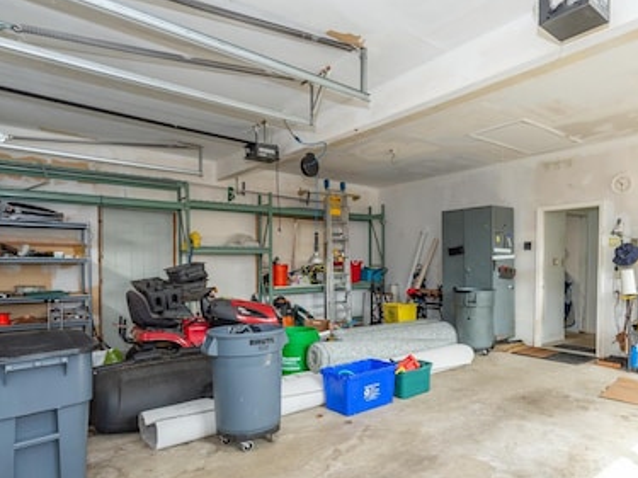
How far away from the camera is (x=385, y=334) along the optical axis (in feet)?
14.9

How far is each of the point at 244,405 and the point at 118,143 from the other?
4.32m

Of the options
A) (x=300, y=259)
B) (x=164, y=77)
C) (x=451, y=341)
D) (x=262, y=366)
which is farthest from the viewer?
(x=300, y=259)

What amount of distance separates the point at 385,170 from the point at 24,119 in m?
4.64

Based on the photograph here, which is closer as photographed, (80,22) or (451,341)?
(80,22)

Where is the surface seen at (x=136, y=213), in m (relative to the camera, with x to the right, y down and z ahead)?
(-2.41, -0.30, 6.07)

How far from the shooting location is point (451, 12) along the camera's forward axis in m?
2.77

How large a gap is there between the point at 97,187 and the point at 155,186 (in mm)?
698

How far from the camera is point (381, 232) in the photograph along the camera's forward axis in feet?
26.8

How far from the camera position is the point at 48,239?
18.5 feet

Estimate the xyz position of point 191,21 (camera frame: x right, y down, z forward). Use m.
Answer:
(-0.83, -1.45, 3.10)

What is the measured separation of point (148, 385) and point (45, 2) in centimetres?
262

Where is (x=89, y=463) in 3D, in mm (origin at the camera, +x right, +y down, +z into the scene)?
(-1447, 1456, 2746)

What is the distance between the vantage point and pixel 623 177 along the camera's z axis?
480 centimetres

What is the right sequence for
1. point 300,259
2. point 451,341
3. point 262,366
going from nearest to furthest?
point 262,366 → point 451,341 → point 300,259

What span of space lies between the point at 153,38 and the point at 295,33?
40.7 inches

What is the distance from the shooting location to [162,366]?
131 inches

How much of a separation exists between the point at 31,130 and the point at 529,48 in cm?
562

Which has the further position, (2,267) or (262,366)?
(2,267)

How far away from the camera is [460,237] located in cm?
616

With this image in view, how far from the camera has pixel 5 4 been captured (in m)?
3.03

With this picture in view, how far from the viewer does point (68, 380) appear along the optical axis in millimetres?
2197

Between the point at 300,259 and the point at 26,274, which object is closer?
the point at 26,274
